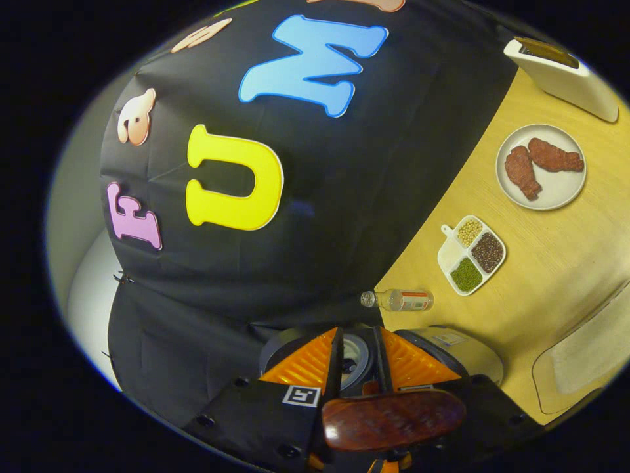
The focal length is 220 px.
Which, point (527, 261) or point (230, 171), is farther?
point (230, 171)

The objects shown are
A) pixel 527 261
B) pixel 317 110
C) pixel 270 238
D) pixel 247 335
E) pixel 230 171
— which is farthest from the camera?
pixel 247 335

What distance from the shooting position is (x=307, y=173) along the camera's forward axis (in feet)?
1.713

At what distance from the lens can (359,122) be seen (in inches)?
17.12

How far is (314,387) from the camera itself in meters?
0.071

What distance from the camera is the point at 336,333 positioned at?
129 mm

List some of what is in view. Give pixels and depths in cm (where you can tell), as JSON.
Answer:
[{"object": "white chopstick holder", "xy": [560, 75]}, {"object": "spoon handle", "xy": [393, 417]}, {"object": "small bottle", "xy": [399, 300], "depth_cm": 43.8}, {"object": "cooker", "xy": [462, 348], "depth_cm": 22.5}]

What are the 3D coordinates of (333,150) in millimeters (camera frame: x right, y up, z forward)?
(37, 242, 483)

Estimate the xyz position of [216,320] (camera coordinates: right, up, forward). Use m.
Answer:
(-0.480, -0.427, 0.834)

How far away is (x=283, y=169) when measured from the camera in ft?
1.693

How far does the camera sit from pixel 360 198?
55.8cm

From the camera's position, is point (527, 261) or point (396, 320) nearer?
point (527, 261)

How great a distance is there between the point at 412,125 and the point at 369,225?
0.343 m

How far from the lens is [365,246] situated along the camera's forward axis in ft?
2.132

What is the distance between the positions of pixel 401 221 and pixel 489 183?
0.295 m

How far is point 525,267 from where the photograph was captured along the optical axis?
23.1cm

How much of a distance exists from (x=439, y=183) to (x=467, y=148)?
0.153m

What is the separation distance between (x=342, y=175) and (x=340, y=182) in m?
0.020
